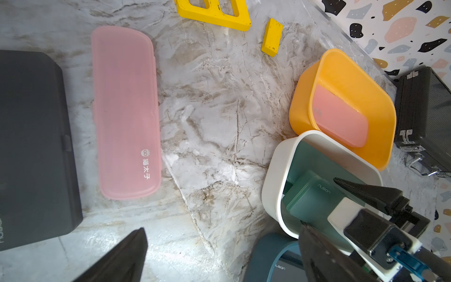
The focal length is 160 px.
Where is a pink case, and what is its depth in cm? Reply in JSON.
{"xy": [126, 95], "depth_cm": 21.3}
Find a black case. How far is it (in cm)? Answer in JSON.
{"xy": [40, 196], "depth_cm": 17.2}
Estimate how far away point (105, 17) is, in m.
0.224
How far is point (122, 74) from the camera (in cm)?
21.2
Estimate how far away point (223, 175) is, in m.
0.272
